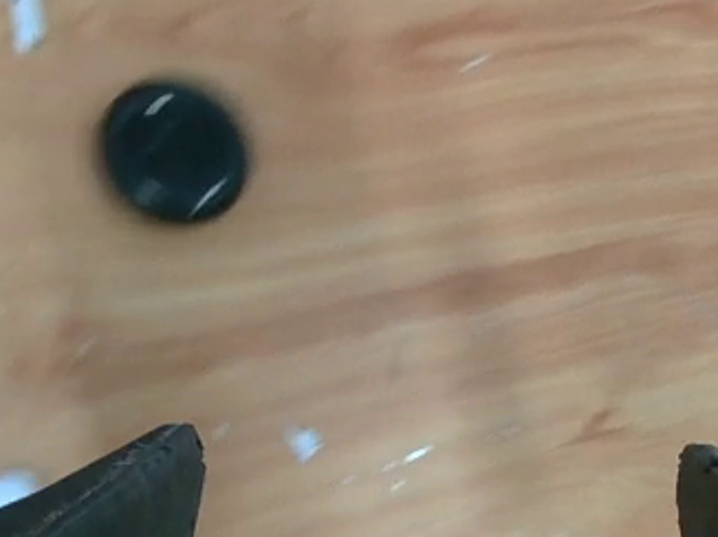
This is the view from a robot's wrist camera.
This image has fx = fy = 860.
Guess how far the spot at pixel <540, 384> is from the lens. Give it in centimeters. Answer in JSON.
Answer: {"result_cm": 32.5}
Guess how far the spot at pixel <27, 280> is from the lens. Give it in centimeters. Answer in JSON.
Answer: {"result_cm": 28.5}
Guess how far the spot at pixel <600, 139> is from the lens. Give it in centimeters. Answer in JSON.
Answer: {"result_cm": 34.9}
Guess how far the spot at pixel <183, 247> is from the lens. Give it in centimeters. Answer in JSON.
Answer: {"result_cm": 29.9}
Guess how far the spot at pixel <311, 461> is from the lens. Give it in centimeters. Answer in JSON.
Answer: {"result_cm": 29.8}
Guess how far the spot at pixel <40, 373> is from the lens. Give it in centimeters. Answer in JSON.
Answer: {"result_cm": 28.1}
